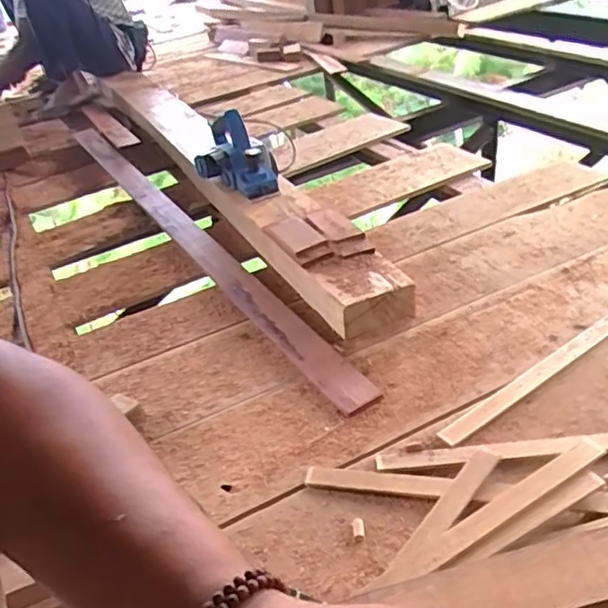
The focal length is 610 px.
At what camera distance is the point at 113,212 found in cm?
150.0

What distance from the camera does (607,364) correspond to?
2.945ft

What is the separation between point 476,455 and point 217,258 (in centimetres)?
68.5

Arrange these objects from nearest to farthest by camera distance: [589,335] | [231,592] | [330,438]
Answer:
[231,592], [330,438], [589,335]

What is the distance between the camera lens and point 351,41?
8.965 feet

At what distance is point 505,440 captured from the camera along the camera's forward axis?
803 mm

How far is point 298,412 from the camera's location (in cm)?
89.9

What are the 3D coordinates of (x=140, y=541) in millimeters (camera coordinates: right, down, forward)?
(-67, 97, 247)

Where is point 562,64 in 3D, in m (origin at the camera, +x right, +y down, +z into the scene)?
(0.965, -0.894, 2.312)

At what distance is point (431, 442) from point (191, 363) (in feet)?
1.365

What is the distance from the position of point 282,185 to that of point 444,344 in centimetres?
58.7

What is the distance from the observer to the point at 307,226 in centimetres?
113.2

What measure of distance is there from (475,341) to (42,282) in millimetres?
900

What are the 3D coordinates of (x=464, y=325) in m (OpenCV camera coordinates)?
(0.268, 0.035, 1.015)

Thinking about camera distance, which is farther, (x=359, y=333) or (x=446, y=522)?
(x=359, y=333)

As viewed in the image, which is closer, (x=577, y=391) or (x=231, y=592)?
(x=231, y=592)

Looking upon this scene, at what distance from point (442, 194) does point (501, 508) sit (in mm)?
934

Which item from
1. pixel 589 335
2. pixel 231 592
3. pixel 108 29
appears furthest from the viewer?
pixel 108 29

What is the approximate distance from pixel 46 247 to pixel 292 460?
90.6 cm

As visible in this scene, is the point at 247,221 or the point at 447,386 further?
the point at 247,221

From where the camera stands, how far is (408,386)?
91.2cm

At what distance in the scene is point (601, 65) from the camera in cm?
230.2

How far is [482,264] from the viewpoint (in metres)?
1.164
